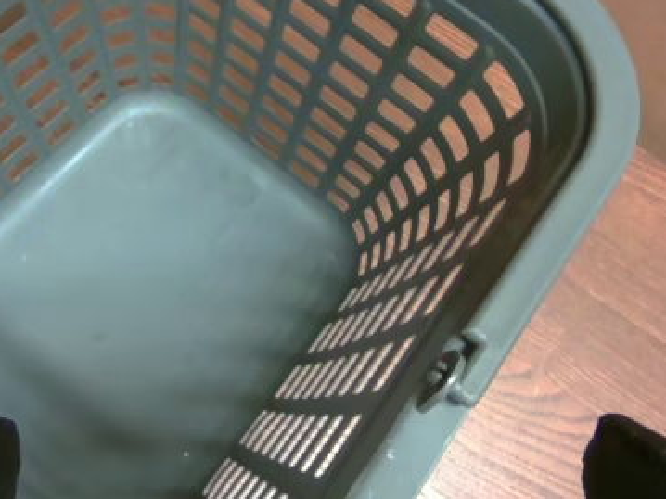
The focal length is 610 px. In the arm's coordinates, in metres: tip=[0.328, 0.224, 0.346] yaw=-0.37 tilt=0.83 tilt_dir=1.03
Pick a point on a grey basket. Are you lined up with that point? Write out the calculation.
Grey basket: at (164, 154)
Spot straight below the gripper: (205, 450)
Error right in the image ~ -0.043 m
Error up in the image ~ 0.213 m
Image right, in the arm's axes = (cos(yaw), sin(yaw)) = (cos(-0.37), sin(-0.37)) = (0.932, -0.362)
Image up, in the arm's axes = (-sin(yaw), cos(yaw)) = (0.362, 0.932)
Move = error right * image right + error up * image up = -0.043 * (0.932, -0.362) + 0.213 * (0.362, 0.932) = (0.037, 0.214) m
New position = tip + move = (0.328, 0.224) + (0.037, 0.214) = (0.365, 0.438) m
Length of the move = sqrt(0.037**2 + 0.214**2) = 0.217 m
Lined up (within 0.02 m)? 0.217 >= 0.02, so no
